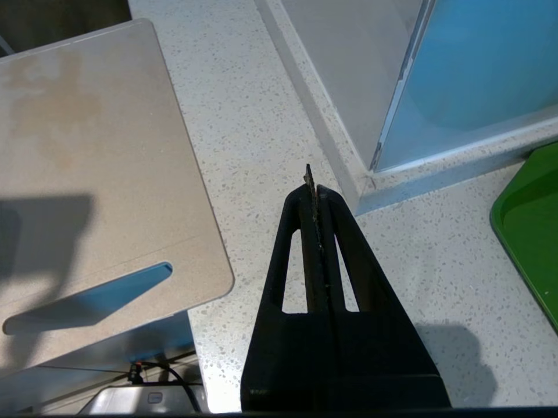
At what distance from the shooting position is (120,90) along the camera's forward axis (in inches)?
17.02

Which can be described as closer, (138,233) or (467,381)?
(467,381)

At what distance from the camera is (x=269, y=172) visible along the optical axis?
0.384 m

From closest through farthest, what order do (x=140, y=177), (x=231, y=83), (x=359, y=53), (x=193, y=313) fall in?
(x=359, y=53)
(x=193, y=313)
(x=140, y=177)
(x=231, y=83)

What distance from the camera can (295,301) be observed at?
32.1cm

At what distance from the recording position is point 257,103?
424mm

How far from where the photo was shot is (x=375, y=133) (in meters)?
0.284

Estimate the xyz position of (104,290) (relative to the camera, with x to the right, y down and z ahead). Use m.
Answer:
(-0.158, 0.073, 0.335)

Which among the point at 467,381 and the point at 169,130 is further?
the point at 169,130

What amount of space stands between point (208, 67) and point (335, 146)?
21.7 cm

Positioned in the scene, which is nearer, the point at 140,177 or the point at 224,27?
the point at 140,177

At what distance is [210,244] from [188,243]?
21mm

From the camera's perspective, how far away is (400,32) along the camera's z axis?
8.34 inches

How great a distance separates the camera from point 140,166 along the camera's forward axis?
387 millimetres

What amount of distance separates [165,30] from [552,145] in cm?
48.3

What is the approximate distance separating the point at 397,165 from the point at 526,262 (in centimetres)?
14.6

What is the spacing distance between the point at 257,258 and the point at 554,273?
0.264m

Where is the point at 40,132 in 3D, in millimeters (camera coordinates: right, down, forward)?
(-261, -84, 407)

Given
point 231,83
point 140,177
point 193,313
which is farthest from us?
point 231,83

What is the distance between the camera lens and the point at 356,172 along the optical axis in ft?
1.084

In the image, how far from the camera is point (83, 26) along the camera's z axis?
0.649 metres

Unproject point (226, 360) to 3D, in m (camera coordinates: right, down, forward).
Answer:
(-0.044, 0.125, 0.309)

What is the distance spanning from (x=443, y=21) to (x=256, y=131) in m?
0.241
